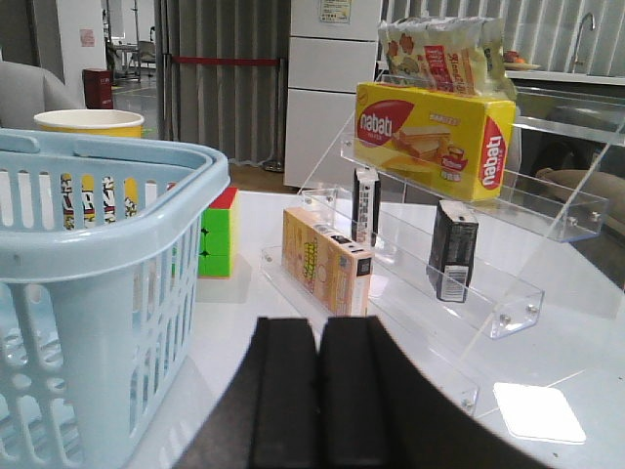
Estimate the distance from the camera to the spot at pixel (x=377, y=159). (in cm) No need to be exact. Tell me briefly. It's roughly 55 centimetres from the lens.
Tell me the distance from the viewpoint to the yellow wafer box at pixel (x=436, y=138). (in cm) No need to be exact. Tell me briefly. About 47 centimetres from the camera.
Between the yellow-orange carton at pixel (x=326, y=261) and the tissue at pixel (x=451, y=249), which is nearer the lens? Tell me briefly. The nearer one is the tissue.
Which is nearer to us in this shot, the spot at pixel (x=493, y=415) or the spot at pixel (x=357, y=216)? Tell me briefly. It looks like the spot at pixel (x=493, y=415) is nearer.
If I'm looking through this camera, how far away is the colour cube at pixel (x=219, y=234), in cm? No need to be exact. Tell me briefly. That's 57 centimetres.
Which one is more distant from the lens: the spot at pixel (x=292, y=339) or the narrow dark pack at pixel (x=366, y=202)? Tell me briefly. The narrow dark pack at pixel (x=366, y=202) is more distant.
